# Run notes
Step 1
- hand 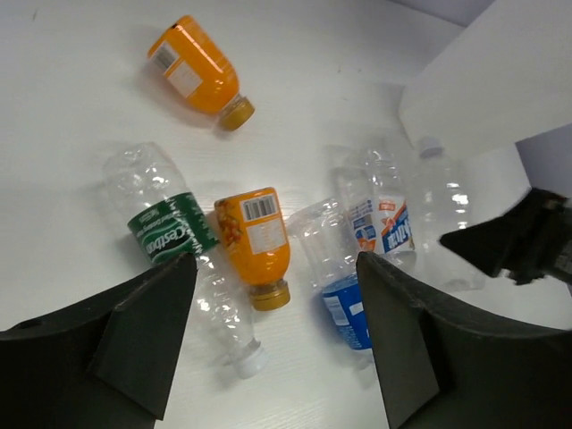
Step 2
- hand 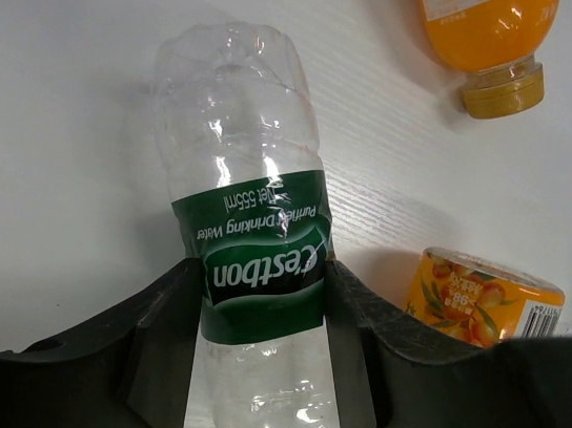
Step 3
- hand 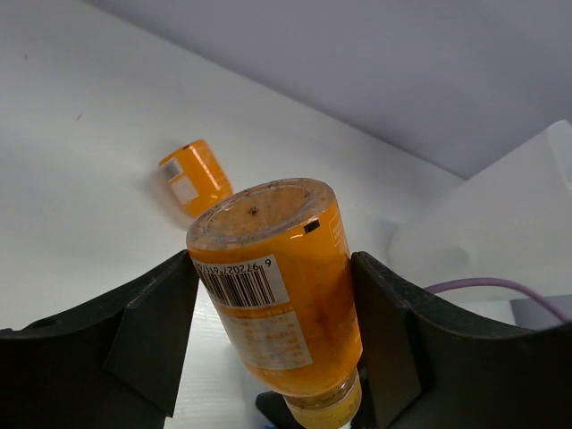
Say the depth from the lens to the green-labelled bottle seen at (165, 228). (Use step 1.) The depth is 28.2 centimetres.
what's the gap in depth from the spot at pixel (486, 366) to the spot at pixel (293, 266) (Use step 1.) About 34.9 centimetres.
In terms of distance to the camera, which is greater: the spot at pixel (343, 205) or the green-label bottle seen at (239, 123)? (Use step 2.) It's the spot at pixel (343, 205).
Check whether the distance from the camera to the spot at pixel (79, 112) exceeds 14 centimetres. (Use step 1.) yep
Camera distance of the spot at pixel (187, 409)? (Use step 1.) 31.1 centimetres or so.
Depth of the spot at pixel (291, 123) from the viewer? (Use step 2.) The spot at pixel (291, 123) sits about 14.9 centimetres away.
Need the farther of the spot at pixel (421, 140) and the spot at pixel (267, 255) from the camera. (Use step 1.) The farther one is the spot at pixel (421, 140).
